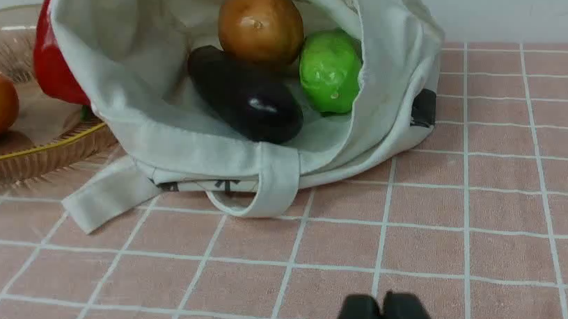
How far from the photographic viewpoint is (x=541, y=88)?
0.45 meters

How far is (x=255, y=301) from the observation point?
0.994ft

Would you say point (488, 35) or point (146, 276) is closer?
point (146, 276)

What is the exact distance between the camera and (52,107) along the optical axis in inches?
18.86

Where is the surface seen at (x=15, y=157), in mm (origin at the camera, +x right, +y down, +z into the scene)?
(-155, -1, 387)

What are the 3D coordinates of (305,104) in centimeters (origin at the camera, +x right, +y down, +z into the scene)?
(1.5, -3.8, 44.2)

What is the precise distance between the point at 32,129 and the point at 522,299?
0.34 m

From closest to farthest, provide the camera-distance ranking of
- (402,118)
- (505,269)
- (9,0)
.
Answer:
(505,269) < (402,118) < (9,0)

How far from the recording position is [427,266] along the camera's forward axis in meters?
0.31

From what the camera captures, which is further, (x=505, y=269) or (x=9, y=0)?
(x=9, y=0)

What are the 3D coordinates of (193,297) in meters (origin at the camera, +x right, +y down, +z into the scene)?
(-0.043, 0.067, 0.308)

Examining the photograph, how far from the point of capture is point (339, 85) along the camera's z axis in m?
0.42

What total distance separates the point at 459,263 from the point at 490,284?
19 mm

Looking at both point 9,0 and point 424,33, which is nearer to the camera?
point 424,33

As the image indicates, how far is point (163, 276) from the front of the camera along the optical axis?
1.050ft

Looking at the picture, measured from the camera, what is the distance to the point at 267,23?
17.11 inches

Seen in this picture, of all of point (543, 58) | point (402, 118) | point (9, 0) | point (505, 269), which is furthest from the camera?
point (9, 0)

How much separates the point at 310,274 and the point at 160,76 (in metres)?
0.19

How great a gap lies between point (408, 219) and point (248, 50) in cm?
17.4

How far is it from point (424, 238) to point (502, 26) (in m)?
0.26

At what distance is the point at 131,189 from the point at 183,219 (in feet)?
0.13

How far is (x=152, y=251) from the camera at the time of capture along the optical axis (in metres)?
0.34

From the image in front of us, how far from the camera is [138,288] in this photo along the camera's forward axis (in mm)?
315
